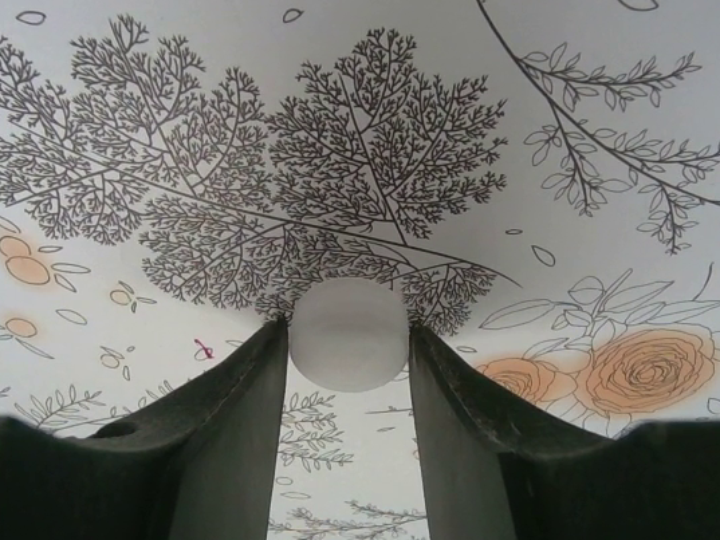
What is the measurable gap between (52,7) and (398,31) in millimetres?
66

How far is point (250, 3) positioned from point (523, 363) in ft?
0.40

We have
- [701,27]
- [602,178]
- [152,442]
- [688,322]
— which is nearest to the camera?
[152,442]

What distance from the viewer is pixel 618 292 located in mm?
140

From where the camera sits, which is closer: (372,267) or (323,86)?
(323,86)

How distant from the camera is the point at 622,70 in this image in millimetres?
104

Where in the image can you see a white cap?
[347, 328]

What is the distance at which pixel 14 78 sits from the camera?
4.23 inches

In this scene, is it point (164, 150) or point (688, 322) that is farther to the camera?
point (688, 322)

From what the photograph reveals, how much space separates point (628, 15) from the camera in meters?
0.10

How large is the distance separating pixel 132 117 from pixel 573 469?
0.352 ft

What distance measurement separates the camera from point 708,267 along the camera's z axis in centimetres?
13.4

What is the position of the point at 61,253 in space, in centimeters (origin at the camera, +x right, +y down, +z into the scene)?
(-7.8, -0.4, 13.6)

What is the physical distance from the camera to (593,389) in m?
0.17

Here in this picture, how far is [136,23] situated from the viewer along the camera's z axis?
0.10m

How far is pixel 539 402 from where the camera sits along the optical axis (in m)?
0.17

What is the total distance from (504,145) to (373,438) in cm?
11.3

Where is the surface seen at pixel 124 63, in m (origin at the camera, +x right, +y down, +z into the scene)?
(-0.048, -0.042, 0.105)
